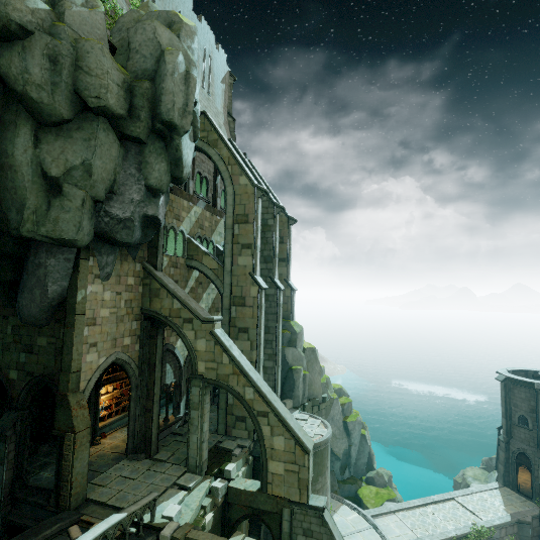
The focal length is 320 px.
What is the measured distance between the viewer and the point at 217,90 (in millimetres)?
29373

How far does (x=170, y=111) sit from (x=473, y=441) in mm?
87225

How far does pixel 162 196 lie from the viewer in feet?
53.3

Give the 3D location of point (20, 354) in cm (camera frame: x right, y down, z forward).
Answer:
(-1140, 386, 1498)

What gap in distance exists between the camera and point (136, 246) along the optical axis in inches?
682

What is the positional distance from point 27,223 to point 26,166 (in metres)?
2.18

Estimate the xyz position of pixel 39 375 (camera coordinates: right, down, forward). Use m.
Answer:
(-10.12, 4.64, 14.41)

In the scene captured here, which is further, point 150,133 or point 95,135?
point 150,133

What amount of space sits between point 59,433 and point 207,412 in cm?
634

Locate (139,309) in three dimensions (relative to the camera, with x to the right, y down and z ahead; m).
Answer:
(-7.13, 2.14, 17.81)

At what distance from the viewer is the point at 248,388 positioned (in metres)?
15.7

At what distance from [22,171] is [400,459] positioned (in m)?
57.3

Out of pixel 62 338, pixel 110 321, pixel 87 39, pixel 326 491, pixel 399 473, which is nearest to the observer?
pixel 87 39

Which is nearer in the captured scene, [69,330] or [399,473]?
[69,330]

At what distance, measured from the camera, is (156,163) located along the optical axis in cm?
1527

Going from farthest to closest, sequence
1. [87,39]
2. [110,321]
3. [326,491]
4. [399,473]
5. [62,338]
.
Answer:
1. [399,473]
2. [326,491]
3. [110,321]
4. [62,338]
5. [87,39]

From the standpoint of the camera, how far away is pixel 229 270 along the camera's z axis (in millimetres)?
21009

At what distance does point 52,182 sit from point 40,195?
0.69 m

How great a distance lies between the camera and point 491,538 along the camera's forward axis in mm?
24046

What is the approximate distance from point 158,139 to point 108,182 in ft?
10.5

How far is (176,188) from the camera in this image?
68.6 ft

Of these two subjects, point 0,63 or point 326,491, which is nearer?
point 0,63

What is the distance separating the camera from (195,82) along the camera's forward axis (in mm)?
15663
